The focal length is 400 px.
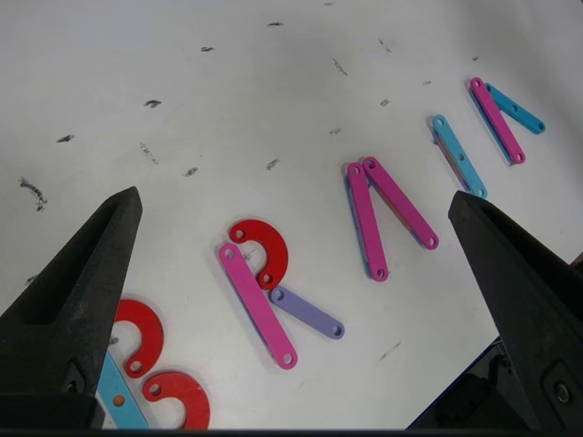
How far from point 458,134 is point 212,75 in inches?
12.65

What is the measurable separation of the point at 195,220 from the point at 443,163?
12.54 inches

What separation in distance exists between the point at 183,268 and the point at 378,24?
388 mm

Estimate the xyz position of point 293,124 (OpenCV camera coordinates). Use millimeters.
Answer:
(1, -102, 435)

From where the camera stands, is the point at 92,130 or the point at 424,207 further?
the point at 424,207

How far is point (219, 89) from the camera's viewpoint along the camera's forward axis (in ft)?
1.34

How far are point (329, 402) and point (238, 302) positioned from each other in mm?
135

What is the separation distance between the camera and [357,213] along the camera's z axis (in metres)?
0.43

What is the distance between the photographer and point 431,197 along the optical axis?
492mm

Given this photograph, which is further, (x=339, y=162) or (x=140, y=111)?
(x=339, y=162)

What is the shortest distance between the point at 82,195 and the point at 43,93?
10.1cm

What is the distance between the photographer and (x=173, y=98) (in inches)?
15.30

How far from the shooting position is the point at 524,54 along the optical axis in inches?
24.04

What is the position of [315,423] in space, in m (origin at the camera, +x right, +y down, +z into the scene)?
(0.023, 0.196, 0.386)

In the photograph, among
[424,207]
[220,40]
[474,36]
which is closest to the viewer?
[220,40]

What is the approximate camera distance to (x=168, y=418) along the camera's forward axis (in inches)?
13.16

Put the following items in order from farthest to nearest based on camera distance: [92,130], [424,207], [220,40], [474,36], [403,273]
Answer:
[474,36]
[424,207]
[403,273]
[220,40]
[92,130]

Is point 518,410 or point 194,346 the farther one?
point 518,410

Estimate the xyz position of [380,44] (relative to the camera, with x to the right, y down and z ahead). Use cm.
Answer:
(11.0, -21.8, 50.5)

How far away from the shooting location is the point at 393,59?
1.671 ft

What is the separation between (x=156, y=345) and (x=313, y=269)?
168 mm

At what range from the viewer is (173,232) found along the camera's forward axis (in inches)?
14.31

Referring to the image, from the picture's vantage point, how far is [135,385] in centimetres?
32.7
